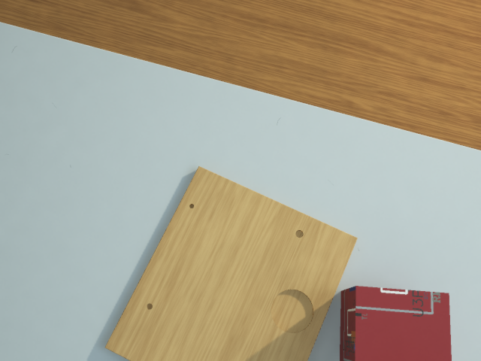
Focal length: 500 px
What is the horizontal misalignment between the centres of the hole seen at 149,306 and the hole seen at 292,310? 13 cm
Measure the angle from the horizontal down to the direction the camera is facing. 74 deg
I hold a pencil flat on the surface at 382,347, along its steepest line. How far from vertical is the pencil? 90 deg
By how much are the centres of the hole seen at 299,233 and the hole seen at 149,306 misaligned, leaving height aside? 15 cm
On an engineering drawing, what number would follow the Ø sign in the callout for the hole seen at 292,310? 4 cm
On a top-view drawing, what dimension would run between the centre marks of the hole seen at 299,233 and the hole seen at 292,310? 7 cm
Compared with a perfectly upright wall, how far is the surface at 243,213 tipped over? 90 deg
